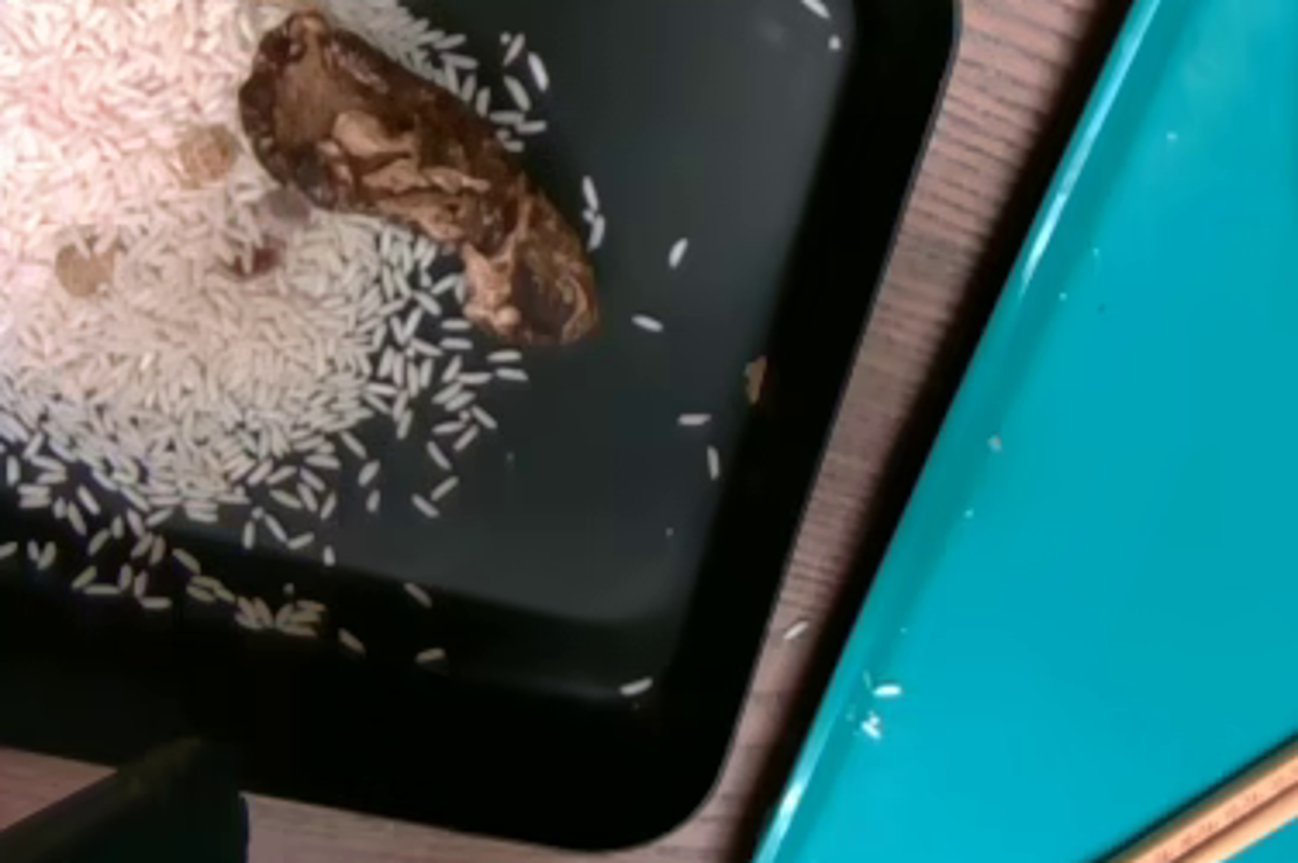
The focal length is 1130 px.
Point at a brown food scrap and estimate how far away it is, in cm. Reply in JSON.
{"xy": [360, 132], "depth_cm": 18.8}
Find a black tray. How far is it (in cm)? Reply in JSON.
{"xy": [598, 560], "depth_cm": 24.2}
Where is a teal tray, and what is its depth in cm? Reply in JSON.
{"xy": [1230, 505], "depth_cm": 25.2}
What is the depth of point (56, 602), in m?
0.232
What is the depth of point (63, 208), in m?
0.206
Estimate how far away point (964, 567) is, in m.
0.250
